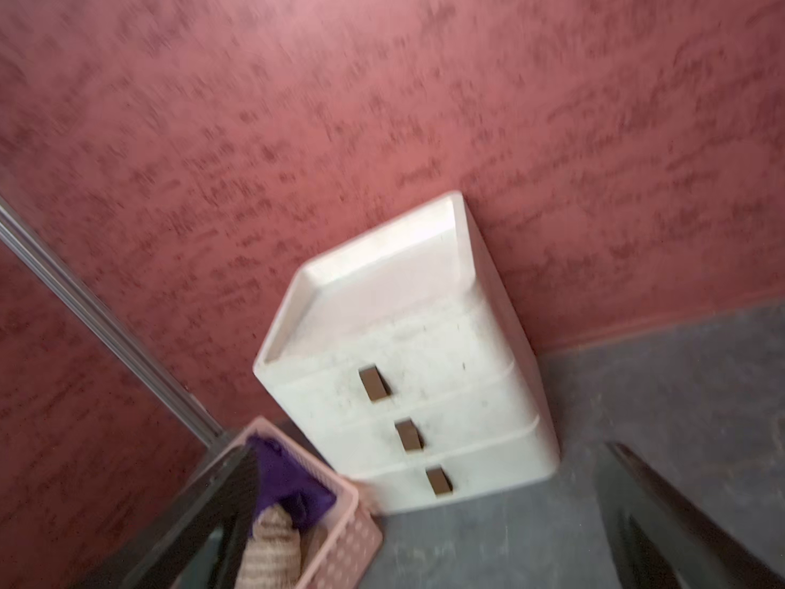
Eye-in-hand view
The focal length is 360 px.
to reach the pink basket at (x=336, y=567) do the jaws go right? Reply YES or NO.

NO

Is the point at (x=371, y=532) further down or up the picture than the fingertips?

Down

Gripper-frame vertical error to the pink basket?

38.2 cm down

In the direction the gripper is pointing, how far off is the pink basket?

About 15.8 cm

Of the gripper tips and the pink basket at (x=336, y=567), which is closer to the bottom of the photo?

The pink basket at (x=336, y=567)

